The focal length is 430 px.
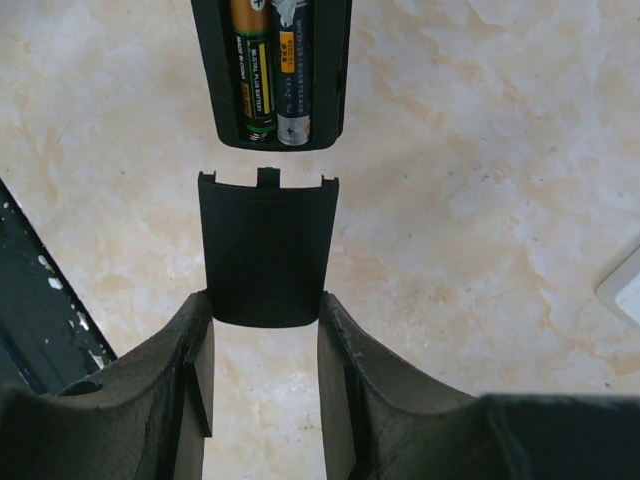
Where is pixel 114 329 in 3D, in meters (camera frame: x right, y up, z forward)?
(-0.141, -0.062, 0.284)

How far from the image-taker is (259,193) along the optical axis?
4.60 inches

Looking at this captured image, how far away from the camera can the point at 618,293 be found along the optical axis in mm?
246

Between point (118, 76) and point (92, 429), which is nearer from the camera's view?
point (92, 429)

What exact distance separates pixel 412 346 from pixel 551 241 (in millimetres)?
102

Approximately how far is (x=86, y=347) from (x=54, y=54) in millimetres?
197

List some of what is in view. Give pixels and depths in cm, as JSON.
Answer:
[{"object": "loose cover", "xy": [267, 240], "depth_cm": 12.5}, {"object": "remote control", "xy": [339, 60], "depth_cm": 10.7}, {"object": "black remote", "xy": [270, 70], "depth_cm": 10.8}, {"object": "desk", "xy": [475, 130], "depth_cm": 25.8}]

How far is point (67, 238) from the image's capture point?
278 mm

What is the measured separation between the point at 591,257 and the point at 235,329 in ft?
0.716

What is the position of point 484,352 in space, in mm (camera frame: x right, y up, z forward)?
(100, -69, 274)

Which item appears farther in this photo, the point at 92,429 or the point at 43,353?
the point at 43,353

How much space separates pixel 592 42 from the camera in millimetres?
250

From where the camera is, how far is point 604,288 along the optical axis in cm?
25.9

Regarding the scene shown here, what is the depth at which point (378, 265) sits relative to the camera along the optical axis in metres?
0.270

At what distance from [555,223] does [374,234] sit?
10.3cm

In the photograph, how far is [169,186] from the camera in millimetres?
271

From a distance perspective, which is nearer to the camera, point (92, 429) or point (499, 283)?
point (92, 429)

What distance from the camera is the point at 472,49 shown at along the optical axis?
0.253m
